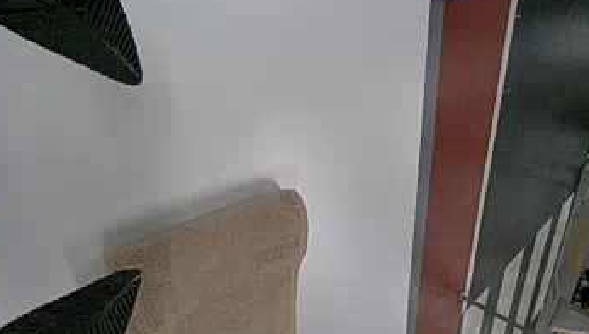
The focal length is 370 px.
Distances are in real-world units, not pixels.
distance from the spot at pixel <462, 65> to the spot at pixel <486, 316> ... 2.94 m
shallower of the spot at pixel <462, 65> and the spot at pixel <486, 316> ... the spot at pixel <462, 65>
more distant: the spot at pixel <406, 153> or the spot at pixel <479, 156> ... the spot at pixel <479, 156>
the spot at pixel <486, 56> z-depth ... 2.43 m
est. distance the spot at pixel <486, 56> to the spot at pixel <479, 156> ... 0.74 m
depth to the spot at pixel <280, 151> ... 0.35 m
